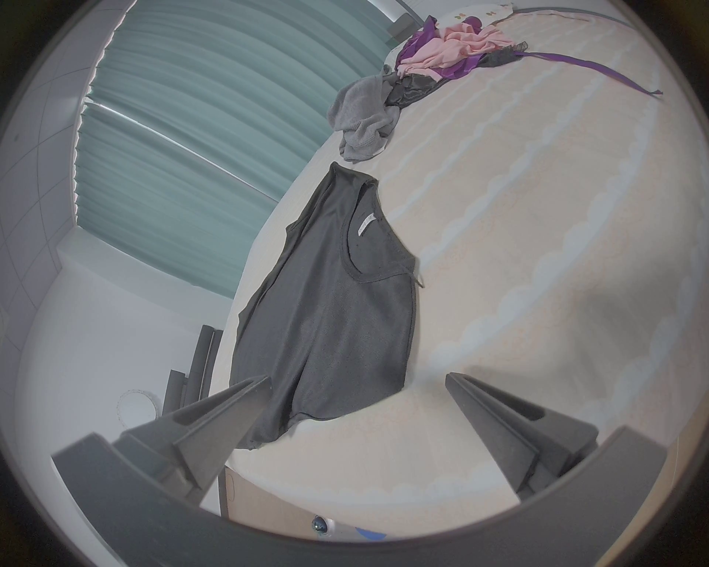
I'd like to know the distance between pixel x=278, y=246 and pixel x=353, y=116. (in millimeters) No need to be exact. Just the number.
418
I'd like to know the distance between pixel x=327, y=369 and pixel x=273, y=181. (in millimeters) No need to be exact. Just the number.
1699
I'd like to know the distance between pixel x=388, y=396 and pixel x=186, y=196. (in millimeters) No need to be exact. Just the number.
2133
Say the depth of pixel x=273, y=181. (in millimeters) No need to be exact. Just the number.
1426
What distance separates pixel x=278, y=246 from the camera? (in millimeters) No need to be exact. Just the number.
573
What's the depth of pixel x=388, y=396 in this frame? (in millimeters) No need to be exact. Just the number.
128
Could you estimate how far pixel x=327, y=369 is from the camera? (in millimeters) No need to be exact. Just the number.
173
